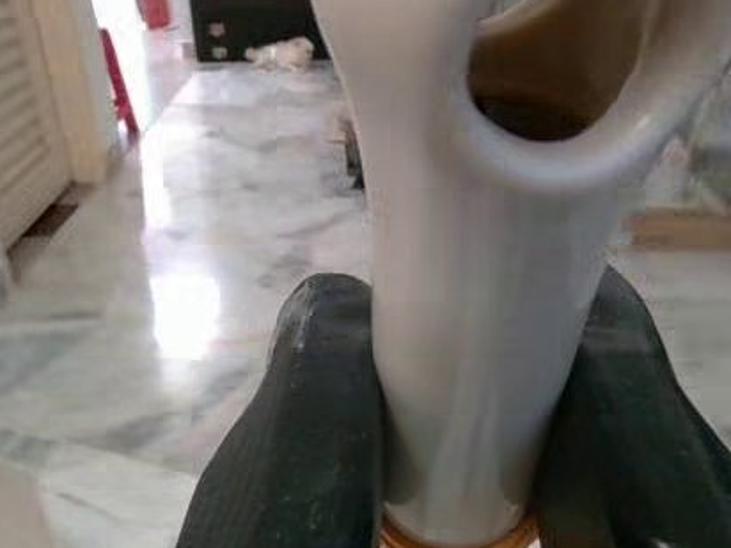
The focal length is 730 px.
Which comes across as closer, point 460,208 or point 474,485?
point 460,208

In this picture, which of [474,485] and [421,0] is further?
[474,485]

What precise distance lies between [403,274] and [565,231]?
0.048 feet

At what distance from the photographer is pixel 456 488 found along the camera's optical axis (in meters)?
0.081

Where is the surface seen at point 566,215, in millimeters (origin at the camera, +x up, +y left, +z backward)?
(5, -17, -59)

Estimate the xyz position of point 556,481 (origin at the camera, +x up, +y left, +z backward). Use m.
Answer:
(-0.022, -0.021, -0.078)

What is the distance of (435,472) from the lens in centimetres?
7.9

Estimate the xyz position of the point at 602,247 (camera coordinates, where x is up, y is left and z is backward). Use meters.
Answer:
(0.002, -0.021, -0.064)

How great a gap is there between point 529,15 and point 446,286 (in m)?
0.026

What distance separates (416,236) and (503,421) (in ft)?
0.076

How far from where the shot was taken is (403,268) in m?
0.065

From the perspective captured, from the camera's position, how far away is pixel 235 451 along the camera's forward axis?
0.218ft

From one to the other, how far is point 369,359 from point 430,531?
26 millimetres

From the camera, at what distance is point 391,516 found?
0.087 meters

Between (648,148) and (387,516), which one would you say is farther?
(387,516)

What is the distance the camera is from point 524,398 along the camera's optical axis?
0.235 feet

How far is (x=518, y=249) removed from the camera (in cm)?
6.0

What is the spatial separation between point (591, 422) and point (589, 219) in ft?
0.072

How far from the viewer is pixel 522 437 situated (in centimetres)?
7.6

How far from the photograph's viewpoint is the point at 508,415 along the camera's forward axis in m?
0.073
